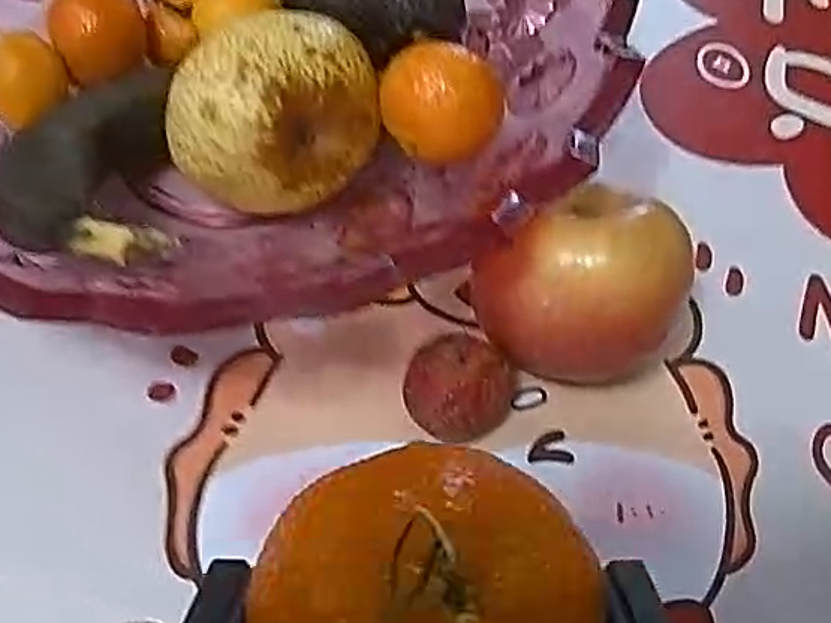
Cropping in from just one edge, from which edge, top or bottom, would the small red fruit at 458,384 survive longer than the red apple? -> Top
Knock the small red fruit at 458,384 into the red apple: which way does the red apple go on camera, left or right? -> Right
If the column index for the small red fruit at 458,384 were accidentally copied from the red apple, would it be too large or too small, with columns numbered left to right? -> Too large
Would a sticker reading 'bigger of the pair' be misplaced if it went on the red apple rather than the small red fruit at 458,384? -> No
Imagine walking toward the camera from a point far beyond both objects along its line of sight. Which would you reach second, the orange mandarin at 425,620 or the red apple? -> The orange mandarin
If the red apple were set centered on the small red fruit at 458,384, would some of the small red fruit at 458,384 still show around it when seen from above? -> No
